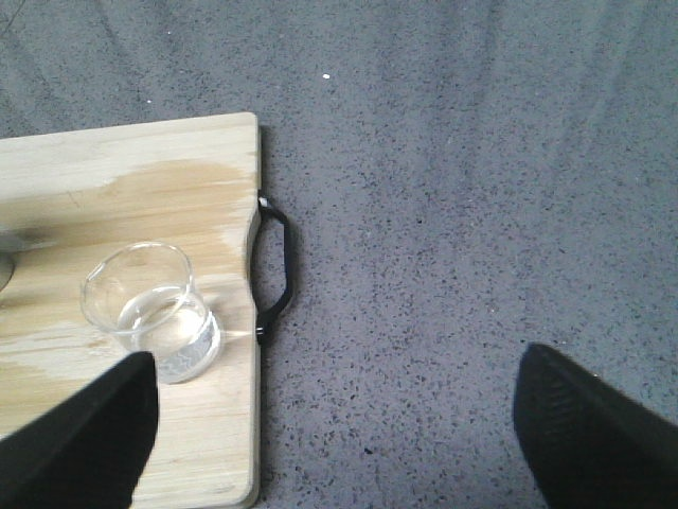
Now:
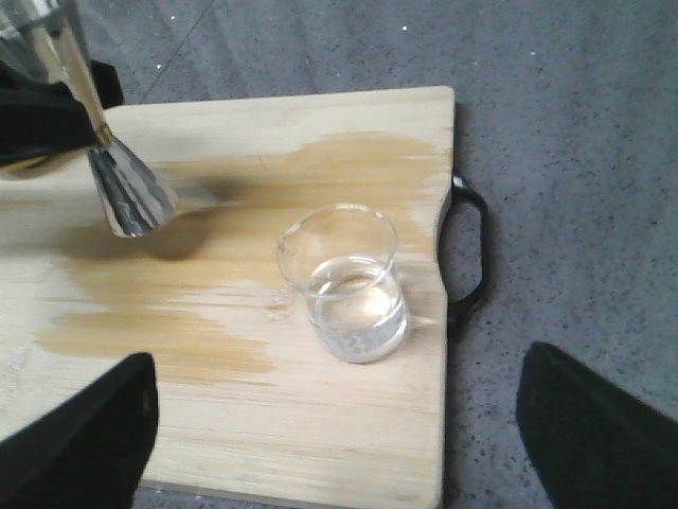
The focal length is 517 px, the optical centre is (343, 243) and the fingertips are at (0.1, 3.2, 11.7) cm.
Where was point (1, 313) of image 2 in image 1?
out of view
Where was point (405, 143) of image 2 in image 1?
[214, 169]
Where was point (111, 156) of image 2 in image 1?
out of view
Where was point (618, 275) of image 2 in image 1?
[393, 269]
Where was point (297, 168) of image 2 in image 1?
[110, 201]
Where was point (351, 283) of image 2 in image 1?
[165, 309]
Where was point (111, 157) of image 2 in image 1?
out of view
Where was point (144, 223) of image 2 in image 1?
out of view
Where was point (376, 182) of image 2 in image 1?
[189, 210]
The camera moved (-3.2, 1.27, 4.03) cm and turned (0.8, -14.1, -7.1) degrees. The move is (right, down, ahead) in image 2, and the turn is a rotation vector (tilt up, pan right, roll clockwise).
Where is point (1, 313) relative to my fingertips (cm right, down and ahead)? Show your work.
Same point in image 1: out of view, so can't triangulate
Depth ≈ 30.1 cm
Right of the camera ≈ -19.6 cm
Down from the camera ≈ 4.0 cm
From the fingertips = (right, down, depth) − fingertips = (-19.6, 4.0, 30.1) − (0.1, 3.2, 11.7) = (-19.7, 0.8, 18.4) cm
Between the fingers? no
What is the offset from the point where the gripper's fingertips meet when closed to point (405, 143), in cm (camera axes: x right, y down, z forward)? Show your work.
Same point in image 1: (214, 169)
Lens distortion: small
Corrected for the turn = (214, 169) rotated by (-0.8, 14.1, 7.1) degrees = (353, 171)
Shift in x = 353 − 405 = -52 px
Pixels from centre = 353 − 343 = 10 px
Depth = (focal length × move right − pixels from centre × move ahead) ÷ shift = (517 × (-3.2) − 10 × 4.03) ÷ (-52) = (-1654.4 − 40.3) ÷ (-52) = -1694.7 ÷ (-52) = 32.6 cm
Right of the camera = (x − centre x) × depth ÷ focal length = (405 − 343) × 32.6 ÷ 517 = 3.9 cm
Down from the camera = (y − centre y) × depth ÷ focal length = (143 − 243) × 32.6 ÷ 517 = -6.3 cm
From the fingertips = (right, down, depth) − fingertips = (3.9, -6.3, 32.6) − (0.1, 3.2, 11.7) = (3.8, -9.5, 20.9) cm
Between the fingers? no
